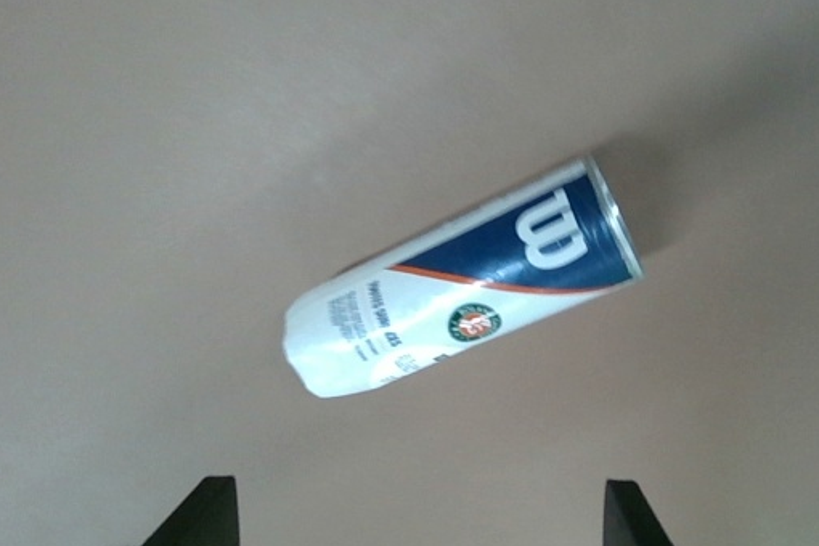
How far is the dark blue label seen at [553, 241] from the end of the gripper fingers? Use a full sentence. Measured from the fingertips, the dark blue label seen at [553, 241] is 18.5 centimeters away.
